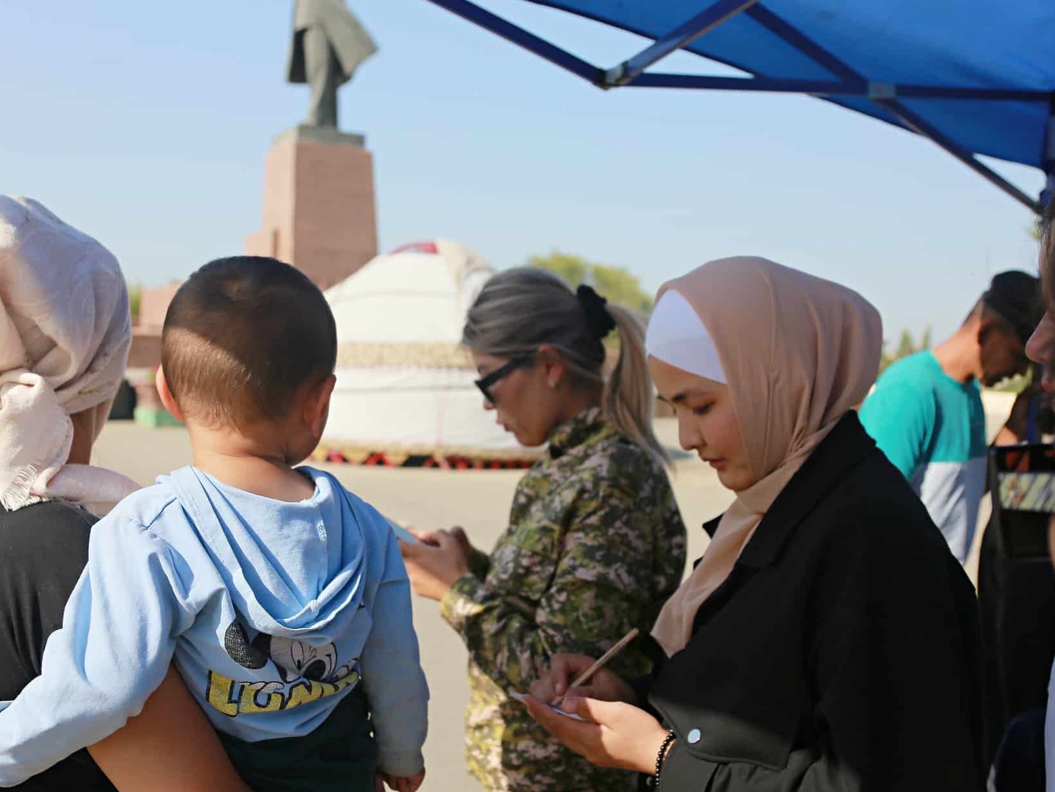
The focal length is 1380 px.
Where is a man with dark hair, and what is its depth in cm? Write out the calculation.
Position in the image: (950, 405)
Opposite edges: (921, 498), (1006, 271)
Size in the image = sqrt((1006 - 921)^2 + (498 - 271)^2) = 242 px
Physical size: about 55.2 cm
Distance from the camera = focal length * physical size / size in the image = 1380 * 55.2 / 242 = 314.8 cm
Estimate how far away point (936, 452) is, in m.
3.16
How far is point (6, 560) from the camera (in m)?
1.41
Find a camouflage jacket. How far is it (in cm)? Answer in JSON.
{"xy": [564, 595], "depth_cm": 194.9}
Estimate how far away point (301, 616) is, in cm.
142.0
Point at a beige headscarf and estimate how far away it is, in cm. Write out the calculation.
Position in the image: (771, 392)
Opposite edges: (671, 654), (802, 273)
Size in the image = sqrt((802 - 671)^2 + (654 - 273)^2) = 403 px
Physical size: about 48.1 cm
Distance from the camera = focal length * physical size / size in the image = 1380 * 48.1 / 403 = 164.7 cm
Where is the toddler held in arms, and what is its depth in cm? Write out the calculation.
Position in the image: (233, 578)
Opposite edges: (237, 769), (301, 273)
Size in the image = sqrt((301 - 237)^2 + (769 - 273)^2) = 500 px
Physical size: about 52.1 cm
Distance from the camera = focal length * physical size / size in the image = 1380 * 52.1 / 500 = 143.8 cm
